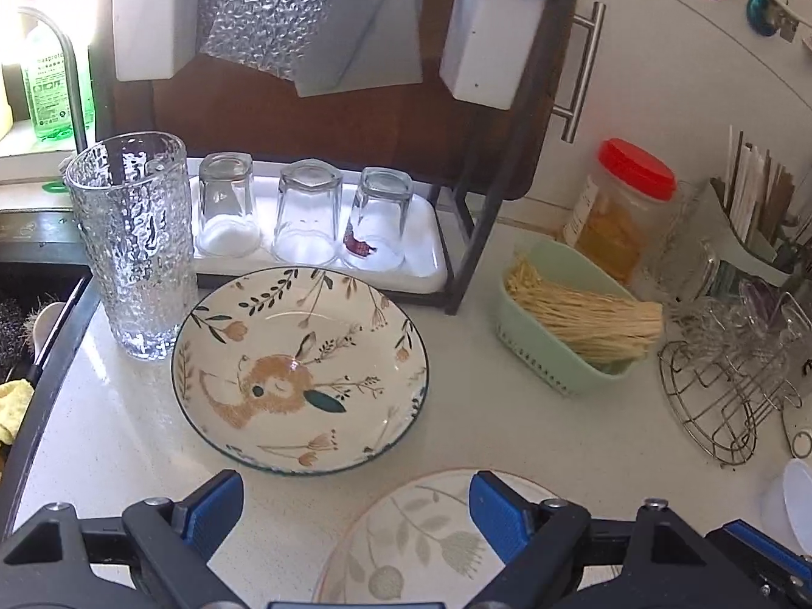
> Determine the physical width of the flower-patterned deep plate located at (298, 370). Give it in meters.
The flower-patterned deep plate located at (298, 370): about 0.179 m.
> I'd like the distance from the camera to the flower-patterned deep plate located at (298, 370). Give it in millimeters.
I'd say 335 mm.
